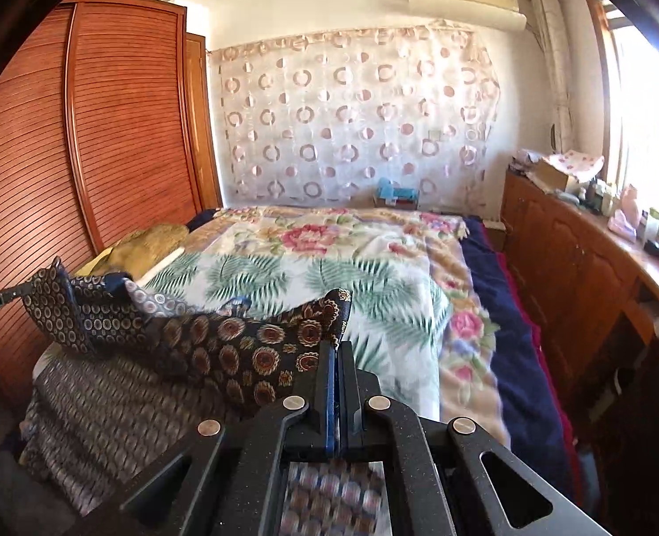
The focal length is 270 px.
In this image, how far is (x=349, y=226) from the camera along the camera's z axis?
132.6 centimetres

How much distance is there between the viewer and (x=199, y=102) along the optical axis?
1.819 meters

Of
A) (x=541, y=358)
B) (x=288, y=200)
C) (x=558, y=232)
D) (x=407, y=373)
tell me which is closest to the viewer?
(x=407, y=373)

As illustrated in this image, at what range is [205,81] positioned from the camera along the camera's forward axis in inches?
70.79

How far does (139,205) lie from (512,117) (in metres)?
2.390

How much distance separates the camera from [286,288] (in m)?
0.479

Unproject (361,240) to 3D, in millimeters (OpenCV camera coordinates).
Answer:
(139, -121, 1205)

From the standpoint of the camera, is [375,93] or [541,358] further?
[375,93]

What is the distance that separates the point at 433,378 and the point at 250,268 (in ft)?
1.302

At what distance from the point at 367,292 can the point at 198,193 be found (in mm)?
1307

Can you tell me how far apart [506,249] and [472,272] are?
1.150 meters

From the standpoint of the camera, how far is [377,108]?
1.750 meters

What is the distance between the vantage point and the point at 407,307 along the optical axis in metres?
0.415

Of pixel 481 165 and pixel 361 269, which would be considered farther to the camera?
pixel 481 165

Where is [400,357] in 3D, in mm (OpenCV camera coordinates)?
(90, 113, 332)

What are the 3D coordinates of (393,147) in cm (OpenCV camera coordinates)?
(46.7, -89.8, 187.7)

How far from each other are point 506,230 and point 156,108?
7.703 feet

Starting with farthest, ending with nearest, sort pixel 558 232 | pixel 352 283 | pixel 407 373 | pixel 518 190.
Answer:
1. pixel 518 190
2. pixel 558 232
3. pixel 352 283
4. pixel 407 373

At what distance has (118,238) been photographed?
88.4cm

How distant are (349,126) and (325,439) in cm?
211.9

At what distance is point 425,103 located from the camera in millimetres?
1636

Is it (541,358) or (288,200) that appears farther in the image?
(288,200)

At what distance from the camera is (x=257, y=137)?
2047mm
